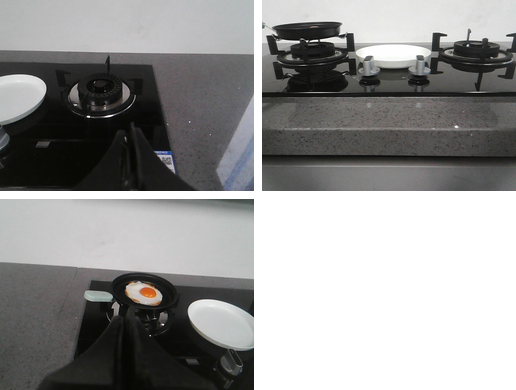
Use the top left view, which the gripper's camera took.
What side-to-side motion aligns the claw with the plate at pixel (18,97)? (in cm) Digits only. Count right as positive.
-26.5
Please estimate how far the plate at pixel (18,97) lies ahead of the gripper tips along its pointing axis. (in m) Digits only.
0.340
